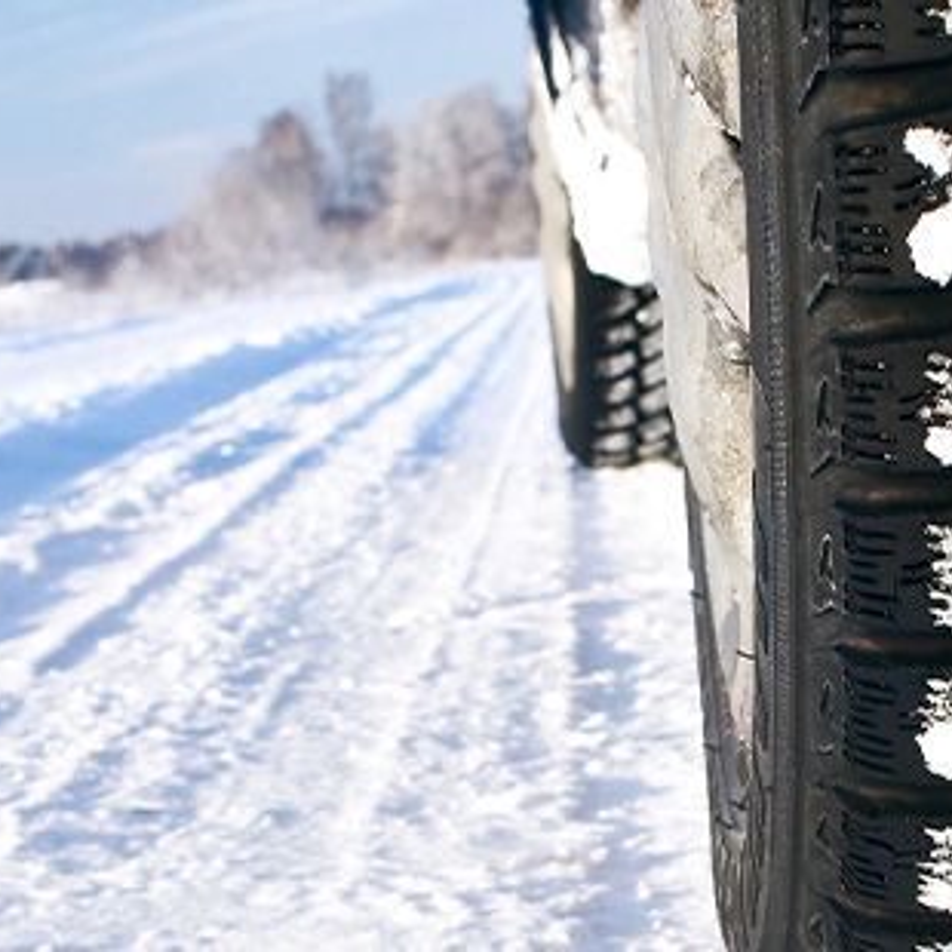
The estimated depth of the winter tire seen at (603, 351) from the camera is 353.0 centimeters.
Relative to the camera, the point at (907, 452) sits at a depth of 115.4 centimeters.
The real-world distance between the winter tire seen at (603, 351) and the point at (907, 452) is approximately 238.6 centimeters.
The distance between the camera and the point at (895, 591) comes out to 117.5 centimeters.
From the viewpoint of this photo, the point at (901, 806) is 121.1 centimeters away.
